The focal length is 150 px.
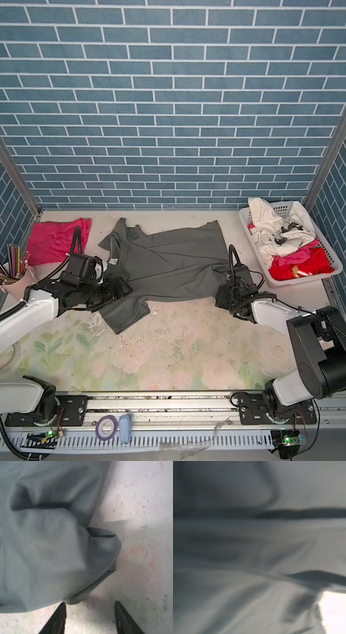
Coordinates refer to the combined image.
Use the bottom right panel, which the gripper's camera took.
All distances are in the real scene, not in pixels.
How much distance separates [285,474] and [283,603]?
133 mm

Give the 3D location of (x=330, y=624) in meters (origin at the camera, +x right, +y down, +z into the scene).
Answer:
(0.103, 0.106, 0.195)

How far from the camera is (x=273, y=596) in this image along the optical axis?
16.8 cm

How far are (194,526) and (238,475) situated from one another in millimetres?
58

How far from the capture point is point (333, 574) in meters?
0.19

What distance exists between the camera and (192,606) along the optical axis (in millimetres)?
149

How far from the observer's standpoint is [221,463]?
0.16 meters

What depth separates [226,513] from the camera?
0.513 ft

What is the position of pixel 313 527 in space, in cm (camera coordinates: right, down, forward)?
(6.7, -2.3, 18.0)

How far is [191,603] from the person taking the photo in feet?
0.49

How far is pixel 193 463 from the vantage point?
0.493 feet

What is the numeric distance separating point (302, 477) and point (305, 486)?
1.0 cm

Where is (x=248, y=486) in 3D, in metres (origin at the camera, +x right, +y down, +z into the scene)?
(-0.008, -0.053, 0.161)

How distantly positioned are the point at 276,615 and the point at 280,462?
0.509 feet

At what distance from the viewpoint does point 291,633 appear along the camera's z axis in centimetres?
17.5

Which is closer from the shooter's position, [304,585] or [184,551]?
[184,551]

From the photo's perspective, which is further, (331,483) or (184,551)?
(331,483)

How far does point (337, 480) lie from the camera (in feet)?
0.62

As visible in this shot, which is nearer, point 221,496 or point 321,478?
point 221,496

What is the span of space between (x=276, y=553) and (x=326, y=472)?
0.378ft

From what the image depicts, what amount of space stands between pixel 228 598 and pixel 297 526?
0.10 meters
